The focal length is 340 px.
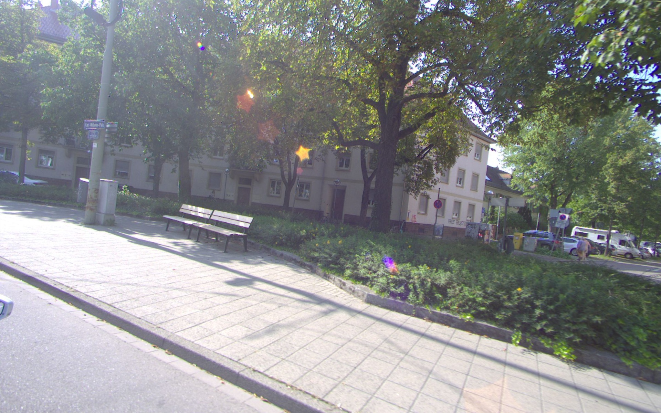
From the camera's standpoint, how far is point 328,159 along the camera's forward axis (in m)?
31.7

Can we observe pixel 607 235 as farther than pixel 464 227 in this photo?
Yes

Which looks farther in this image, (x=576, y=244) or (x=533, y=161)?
(x=533, y=161)

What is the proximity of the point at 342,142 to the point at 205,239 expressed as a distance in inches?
244

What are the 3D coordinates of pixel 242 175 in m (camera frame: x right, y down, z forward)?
(-8.96, -3.83, 33.91)

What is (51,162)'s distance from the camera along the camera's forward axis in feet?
105

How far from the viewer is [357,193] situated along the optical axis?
3050 centimetres

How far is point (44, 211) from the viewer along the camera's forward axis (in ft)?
40.7

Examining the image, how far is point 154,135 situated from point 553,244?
93.7ft

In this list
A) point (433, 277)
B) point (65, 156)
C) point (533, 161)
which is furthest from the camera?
point (533, 161)

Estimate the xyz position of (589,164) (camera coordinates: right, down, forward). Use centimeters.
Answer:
(2926, -560, 3853)

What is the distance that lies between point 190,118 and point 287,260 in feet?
42.0

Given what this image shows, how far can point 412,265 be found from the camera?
5772mm

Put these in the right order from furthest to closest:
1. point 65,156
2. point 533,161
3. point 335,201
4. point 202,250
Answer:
1. point 533,161
2. point 65,156
3. point 335,201
4. point 202,250

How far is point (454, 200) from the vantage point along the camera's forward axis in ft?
106

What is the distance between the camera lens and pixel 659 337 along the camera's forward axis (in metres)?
3.79

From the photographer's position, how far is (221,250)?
8.36m

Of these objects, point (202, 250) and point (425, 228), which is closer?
point (202, 250)

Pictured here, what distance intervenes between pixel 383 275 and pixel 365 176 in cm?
2085

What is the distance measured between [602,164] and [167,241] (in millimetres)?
40952

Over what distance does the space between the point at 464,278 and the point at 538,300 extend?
1058mm

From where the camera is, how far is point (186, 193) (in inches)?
740

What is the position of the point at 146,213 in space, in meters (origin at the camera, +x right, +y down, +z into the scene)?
(-7.06, -0.07, 12.96)
